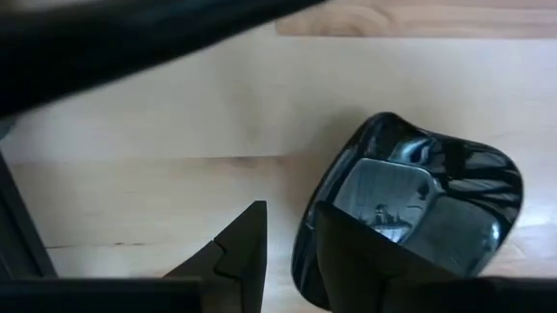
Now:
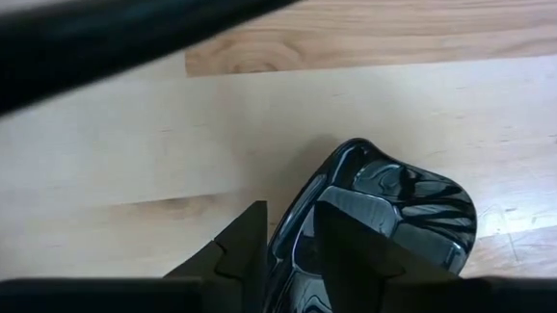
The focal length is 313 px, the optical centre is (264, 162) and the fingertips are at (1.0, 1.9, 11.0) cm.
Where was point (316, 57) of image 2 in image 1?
[402, 24]
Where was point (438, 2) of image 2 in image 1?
out of view
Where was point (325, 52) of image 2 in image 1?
[411, 19]
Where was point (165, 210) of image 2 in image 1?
[232, 167]
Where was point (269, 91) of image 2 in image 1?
[350, 57]
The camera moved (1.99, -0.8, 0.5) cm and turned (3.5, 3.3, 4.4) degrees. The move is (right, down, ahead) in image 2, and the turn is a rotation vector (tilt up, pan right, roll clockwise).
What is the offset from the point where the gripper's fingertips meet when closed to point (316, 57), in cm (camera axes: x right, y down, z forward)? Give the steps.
In image 1: (402, 24)
Lens distortion: small
Without the rotation = (402, 24) rotated by (-3.5, -3.3, -4.4) degrees = (368, 40)
Parallax in x = 368 - 316 = 52 px
Pixels from centre = 368 - 264 = 104 px
Depth = (focal length * move right - pixels from centre * move ahead) / parallax = (313 * 1.99 - 104 * 0.5) / 52 = (622.87 - 52) / 52 = 570.87 / 52 = 11.0 cm
Right of the camera = (x - centre x) * depth / focal length = (316 - 264) * 11.0 / 313 = 1.8 cm
Down from the camera = (y - centre y) * depth / focal length = (57 - 162) * 11.0 / 313 = -3.7 cm
From the fingertips = (right, down, depth) - fingertips = (1.8, -3.7, 11.0) - (1.0, 1.9, 11.0) = (0.8, -5.6, 0.0) cm
If I closed now, would that point be between the fingertips? no
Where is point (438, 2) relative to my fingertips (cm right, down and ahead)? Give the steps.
In image 1: out of view, so can't triangulate
Depth ≈ 10.8 cm
Right of the camera = (x - centre x) * depth / focal length = (438 - 264) * 10.8 / 313 = 6.0 cm
Down from the camera = (y - centre y) * depth / focal length = (2 - 162) * 10.8 / 313 = -5.5 cm
From the fingertips = (right, down, depth) - fingertips = (6.0, -5.5, 10.8) - (1.0, 1.9, 11.0) = (5.0, -7.4, -0.2) cm
If I closed now, would that point be between the fingertips? no
